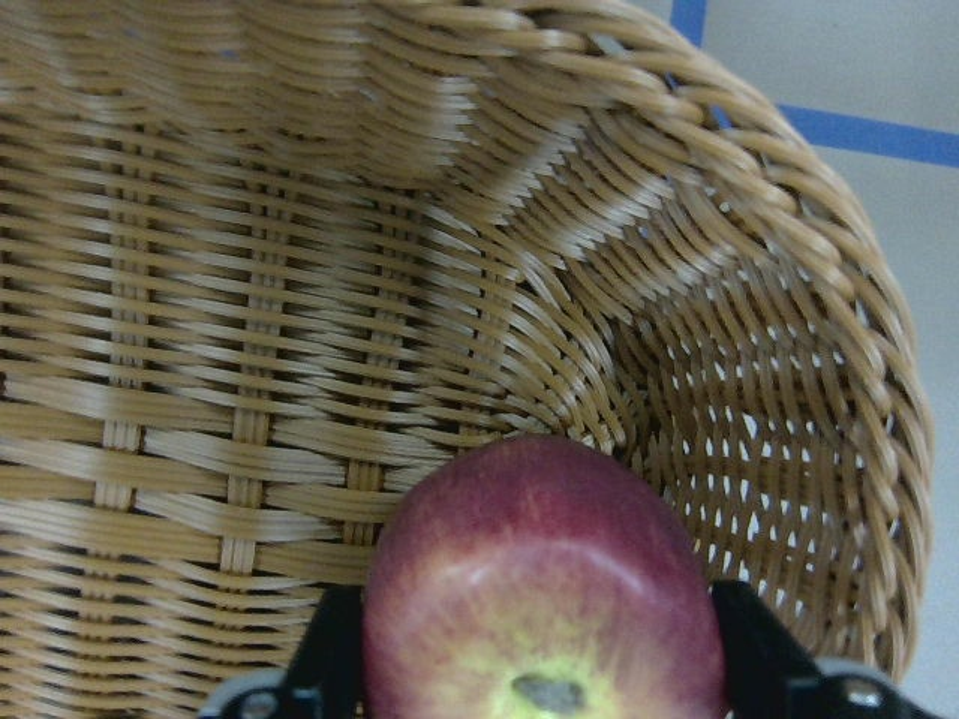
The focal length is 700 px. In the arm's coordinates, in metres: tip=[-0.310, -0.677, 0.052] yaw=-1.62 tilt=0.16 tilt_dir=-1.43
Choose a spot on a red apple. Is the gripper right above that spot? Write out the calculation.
Red apple: at (538, 569)
Spot straight below the gripper: (533, 610)
Offset right in the image ≈ -0.006 m
Offset up in the image ≈ 0.023 m
Image right, in the arm's axes = (cos(yaw), sin(yaw)) = (cos(-1.62), sin(-1.62)) = (-0.049, -0.999)
Image up, in the arm's axes = (-sin(yaw), cos(yaw)) = (0.999, -0.049)
Move = offset right · image right + offset up · image up = -0.006 · (-0.049, -0.999) + 0.023 · (0.999, -0.049) = (0.023, 0.005) m
New position = tip + move = (-0.310, -0.677) + (0.023, 0.005) = (-0.287, -0.672) m
Distance to move = √(0.023² + 0.005²) = 0.024 m
Lined up (within 0.02 m)? 0.024 ≥ 0.02, so no
